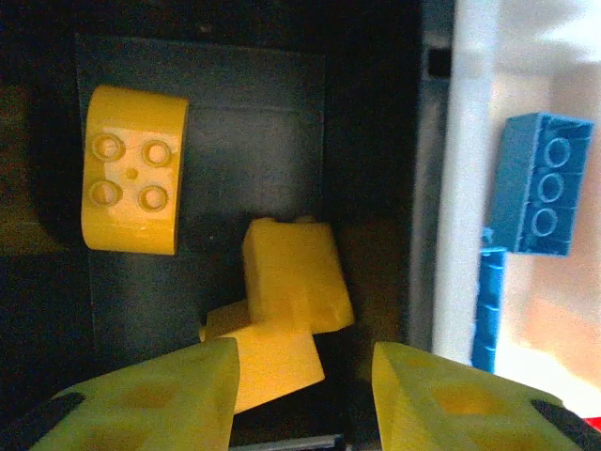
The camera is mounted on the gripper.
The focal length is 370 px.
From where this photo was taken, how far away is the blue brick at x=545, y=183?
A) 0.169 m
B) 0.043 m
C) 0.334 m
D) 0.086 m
A)
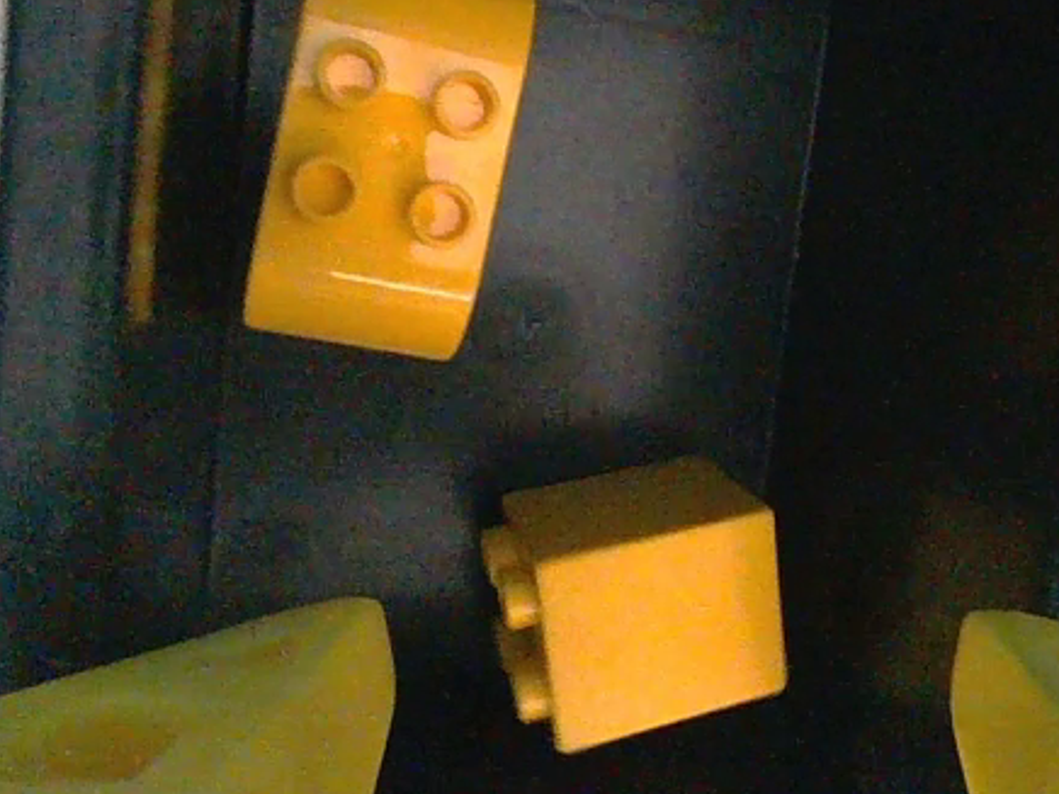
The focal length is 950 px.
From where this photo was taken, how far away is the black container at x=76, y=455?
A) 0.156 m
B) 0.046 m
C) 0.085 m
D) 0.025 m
C)
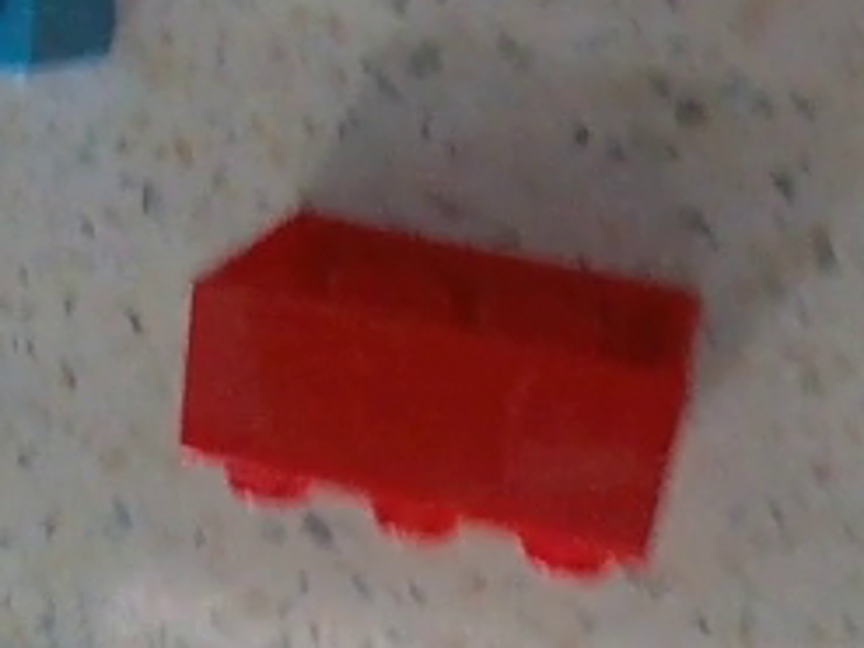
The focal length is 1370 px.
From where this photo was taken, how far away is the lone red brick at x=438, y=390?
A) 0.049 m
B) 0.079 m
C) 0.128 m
C)
